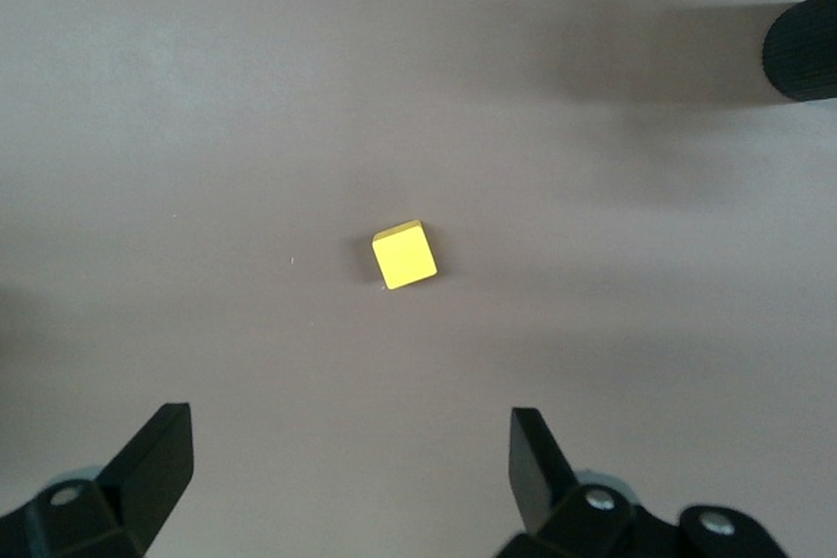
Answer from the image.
1. Where does the yellow block sit laterally compared with the fingertips? [cm]
right 2.6 cm
2. How far to go forward till I'm level with the yellow block? [cm]
~34.6 cm
